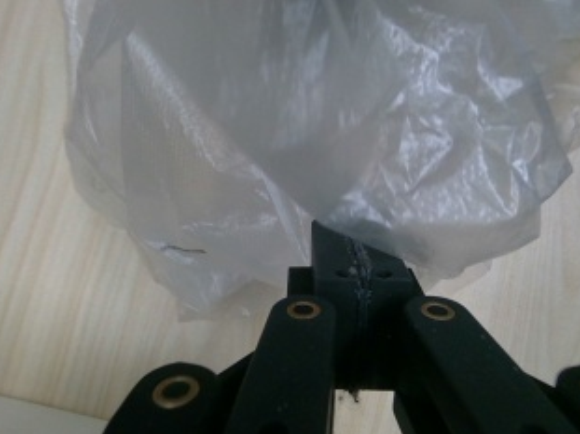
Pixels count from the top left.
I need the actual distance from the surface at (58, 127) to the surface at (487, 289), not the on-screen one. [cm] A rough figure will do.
approximately 25 cm

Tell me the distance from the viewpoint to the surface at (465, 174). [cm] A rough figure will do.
approximately 11 cm

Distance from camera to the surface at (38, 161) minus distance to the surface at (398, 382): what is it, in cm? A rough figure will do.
approximately 15 cm

